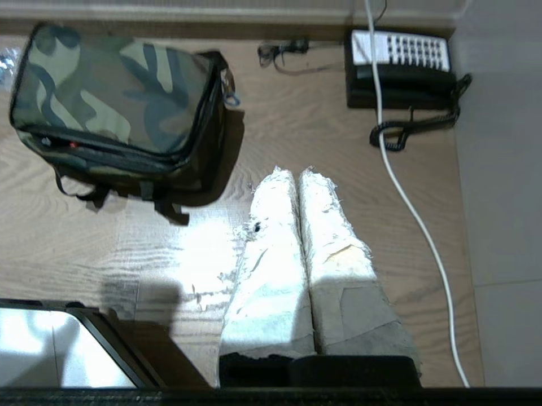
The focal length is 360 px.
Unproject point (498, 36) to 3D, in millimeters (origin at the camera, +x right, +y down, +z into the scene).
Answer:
(377, -276, 608)

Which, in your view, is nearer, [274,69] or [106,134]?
[106,134]

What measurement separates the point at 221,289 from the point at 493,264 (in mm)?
463

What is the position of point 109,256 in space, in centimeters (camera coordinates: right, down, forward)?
(-29.9, 10.0, 66.7)

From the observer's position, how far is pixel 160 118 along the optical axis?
0.556m

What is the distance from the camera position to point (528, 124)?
52.9 centimetres

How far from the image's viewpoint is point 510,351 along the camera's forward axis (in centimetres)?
55.6

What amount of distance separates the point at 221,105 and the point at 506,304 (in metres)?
0.555

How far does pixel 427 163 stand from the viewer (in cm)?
72.5

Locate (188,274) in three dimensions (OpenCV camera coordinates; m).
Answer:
(-0.150, 0.131, 0.661)

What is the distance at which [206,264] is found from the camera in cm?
66.6

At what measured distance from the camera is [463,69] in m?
0.718

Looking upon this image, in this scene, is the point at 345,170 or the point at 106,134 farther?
the point at 345,170

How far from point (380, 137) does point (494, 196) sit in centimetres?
22.4

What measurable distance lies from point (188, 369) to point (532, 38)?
2.425 feet

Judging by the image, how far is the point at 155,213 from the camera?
69.1cm

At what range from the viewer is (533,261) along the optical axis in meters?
0.509

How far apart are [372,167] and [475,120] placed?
19.9cm

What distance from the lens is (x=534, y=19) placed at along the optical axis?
0.523 m

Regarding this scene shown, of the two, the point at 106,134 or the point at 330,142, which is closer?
the point at 106,134

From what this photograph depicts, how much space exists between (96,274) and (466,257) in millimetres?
680
